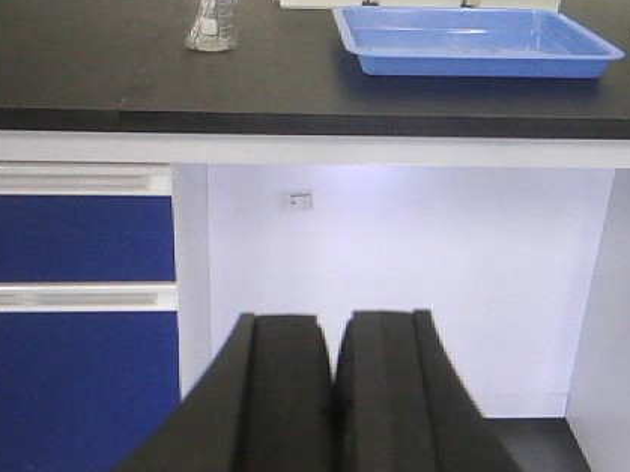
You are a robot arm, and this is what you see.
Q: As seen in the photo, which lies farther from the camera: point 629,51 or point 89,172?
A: point 629,51
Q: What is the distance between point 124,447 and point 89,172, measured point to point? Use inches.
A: 14.4 inches
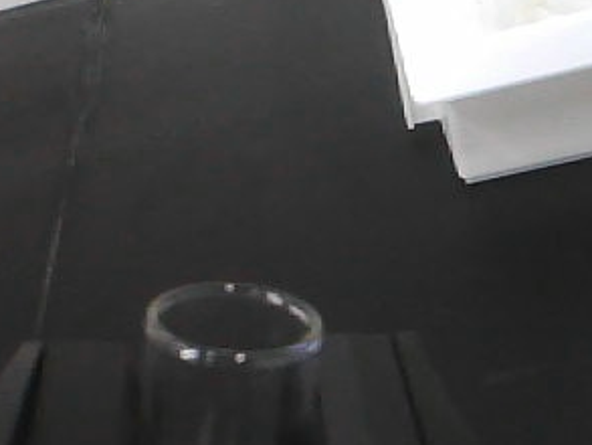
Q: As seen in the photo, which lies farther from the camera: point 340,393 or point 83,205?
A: point 83,205
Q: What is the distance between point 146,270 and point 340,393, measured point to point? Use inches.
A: 10.8 inches
